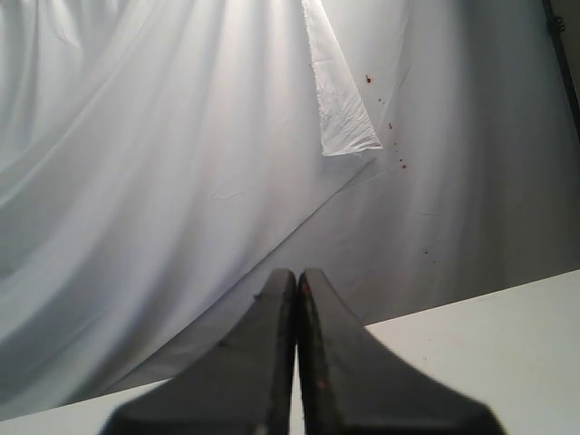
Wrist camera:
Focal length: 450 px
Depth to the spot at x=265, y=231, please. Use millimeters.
Approx. 1344 mm.

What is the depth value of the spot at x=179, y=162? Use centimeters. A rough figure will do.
Approx. 130 cm.

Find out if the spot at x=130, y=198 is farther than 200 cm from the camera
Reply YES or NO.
NO.

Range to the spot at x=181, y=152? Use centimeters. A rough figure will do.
Approx. 130 cm.

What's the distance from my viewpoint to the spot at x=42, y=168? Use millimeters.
Approx. 1267 mm.

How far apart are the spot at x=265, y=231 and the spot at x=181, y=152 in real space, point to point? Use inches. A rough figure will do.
Approx. 13 in.

